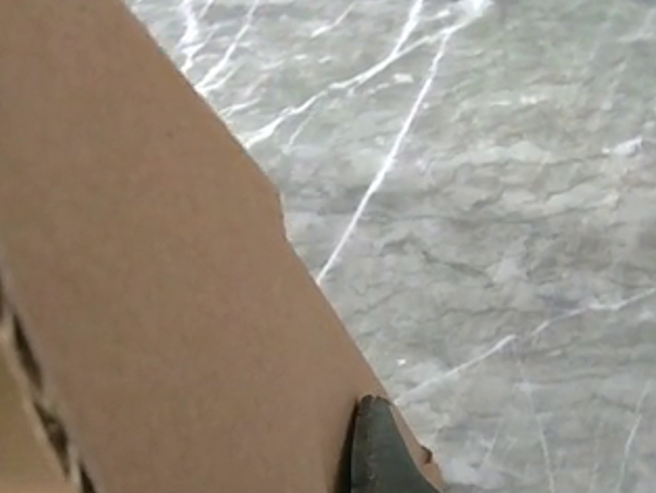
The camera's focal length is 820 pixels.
The spot at (508, 400) sits 0.32 m from the camera.
The spot at (650, 268) sits 0.33 m from the camera.
The spot at (458, 316) sits 0.34 m from the camera.
The spot at (479, 7) sits 0.40 m from the camera.
The spot at (427, 404) sits 0.32 m from the camera.
The spot at (149, 13) sits 0.43 m from the camera.
From the lens, the spot at (195, 24) is about 0.42 m away.
